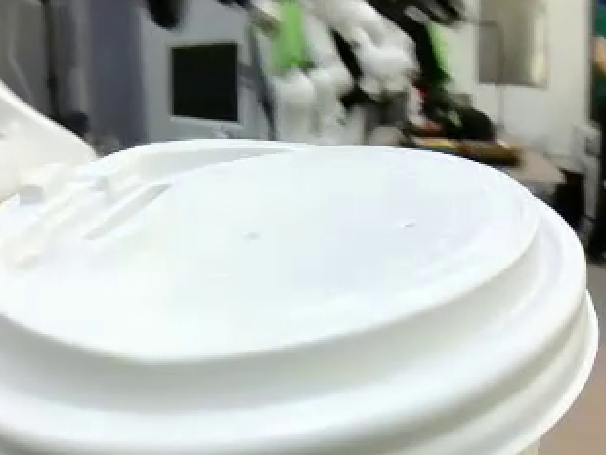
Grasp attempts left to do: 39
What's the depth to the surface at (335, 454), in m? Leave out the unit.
0.060
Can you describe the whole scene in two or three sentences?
A round white lid with a stepped rim fills most of the view, seen from very close up. Behind it is a blurry indoor room with a dark screen, some white and black equipment with a bright green patch, and a cluttered table.
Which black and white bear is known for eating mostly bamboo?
The giant panda is known for eating mostly bamboo.
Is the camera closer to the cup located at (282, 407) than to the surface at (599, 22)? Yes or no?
yes
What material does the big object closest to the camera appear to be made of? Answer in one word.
Plastic
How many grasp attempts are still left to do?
There are 39 grasp attempts left to do.
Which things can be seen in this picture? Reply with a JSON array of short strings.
["round white lid", "dark screen", "white and black equipment", "bright green patch", "cluttered table"]
